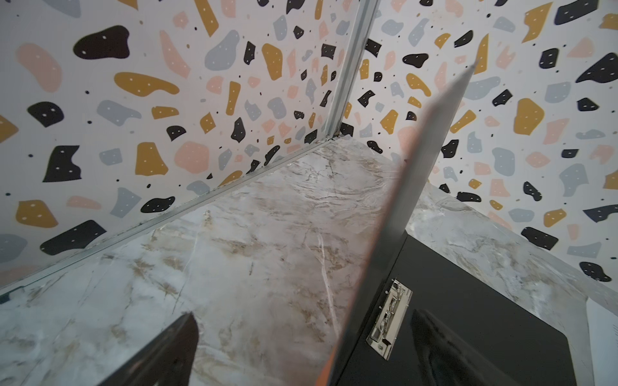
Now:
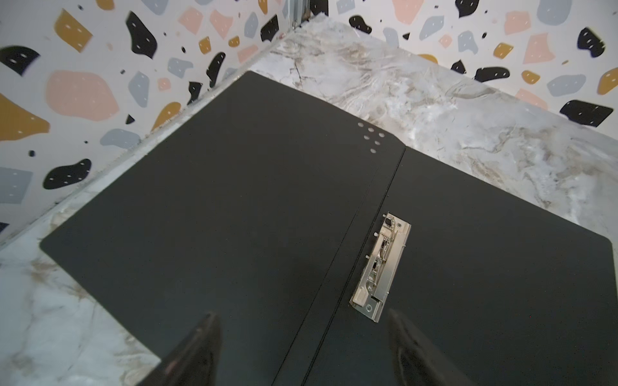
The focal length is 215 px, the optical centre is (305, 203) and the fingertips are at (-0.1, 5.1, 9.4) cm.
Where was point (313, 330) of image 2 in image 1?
[339, 356]
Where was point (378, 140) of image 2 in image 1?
[387, 226]
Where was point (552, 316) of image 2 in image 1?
out of view
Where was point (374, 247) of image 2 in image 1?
[385, 302]
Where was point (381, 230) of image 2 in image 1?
[390, 290]
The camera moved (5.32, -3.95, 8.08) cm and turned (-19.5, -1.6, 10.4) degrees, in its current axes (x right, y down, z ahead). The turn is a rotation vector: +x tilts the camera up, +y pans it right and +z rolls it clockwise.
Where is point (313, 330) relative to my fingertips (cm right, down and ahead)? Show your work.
Match in image 1: (339, 356)
Lens distortion: small
Without the rotation = (339, 356) rotated by (19.5, 1.6, -10.4) degrees = (357, 258)
Disparity in y = 258 - 330 = -72 px
Pixels from centre = 258 - 203 = 55 px
Depth = (focal length * move down - pixels from centre * move ahead) / disparity = (215 * (-3.95) - 55 * 8.08) / (-72) = (-849.25 - 444.4) / (-72) = -1293.65 / (-72) = 18.0 cm
Right of the camera: about 0.7 cm
Down from the camera: about 10.0 cm
From the fingertips = (right, down, depth) - fingertips = (0.7, 10.0, 18.0) - (-0.1, 5.1, 9.4) = (0.8, 4.9, 8.6) cm
Between the fingers? no
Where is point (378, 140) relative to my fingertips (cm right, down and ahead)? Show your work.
Match in image 1: (387, 226)
Lens distortion: small
Without the rotation = (387, 226) rotated by (19.5, 1.6, -10.4) degrees = (393, 135)
Disparity in x = 393 - 378 = 15 px
Pixels from centre = 393 - 305 = 88 px
Depth = (focal length * move right - pixels from centre * move ahead) / disparity = (215 * 5.32 - 88 * 8.08) / 15 = (1143.8 - 711.04) / 15 = 432.76 / 15 = 28.9 cm
Right of the camera: about 9.9 cm
Down from the camera: about -7.9 cm
From the fingertips = (right, down, depth) - fingertips = (9.9, -7.9, 28.9) - (-0.1, 5.1, 9.4) = (10.0, -13.0, 19.5) cm
Between the fingers? no
